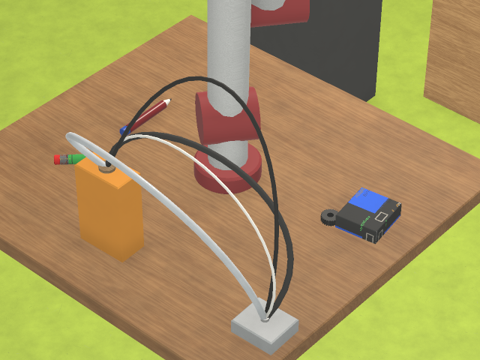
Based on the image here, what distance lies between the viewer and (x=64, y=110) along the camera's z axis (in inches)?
105.00

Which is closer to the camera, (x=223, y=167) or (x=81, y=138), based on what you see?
(x=81, y=138)

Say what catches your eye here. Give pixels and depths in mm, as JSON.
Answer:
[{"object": "box", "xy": [368, 215], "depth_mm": 2407}, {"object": "marker", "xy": [147, 115], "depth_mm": 2633}]

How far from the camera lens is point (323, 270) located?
2348mm

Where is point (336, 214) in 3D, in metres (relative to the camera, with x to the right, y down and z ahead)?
(0.157, 0.055, 2.435)

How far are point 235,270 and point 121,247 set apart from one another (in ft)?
0.82

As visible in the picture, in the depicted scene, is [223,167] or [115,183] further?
[223,167]

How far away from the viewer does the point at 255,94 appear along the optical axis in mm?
2426

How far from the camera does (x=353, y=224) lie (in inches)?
94.40

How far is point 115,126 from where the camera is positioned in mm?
2632

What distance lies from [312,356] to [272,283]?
1.34 m

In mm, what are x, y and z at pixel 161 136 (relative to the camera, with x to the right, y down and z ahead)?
(-119, -66, 2266)

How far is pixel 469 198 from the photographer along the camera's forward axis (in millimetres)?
2483

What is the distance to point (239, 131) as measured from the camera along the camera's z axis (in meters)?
2.42

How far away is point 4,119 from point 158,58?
4.930 ft

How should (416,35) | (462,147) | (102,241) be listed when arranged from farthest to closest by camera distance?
(416,35) → (462,147) → (102,241)

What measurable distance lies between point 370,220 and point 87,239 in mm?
453

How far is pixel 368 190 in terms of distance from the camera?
2.46m
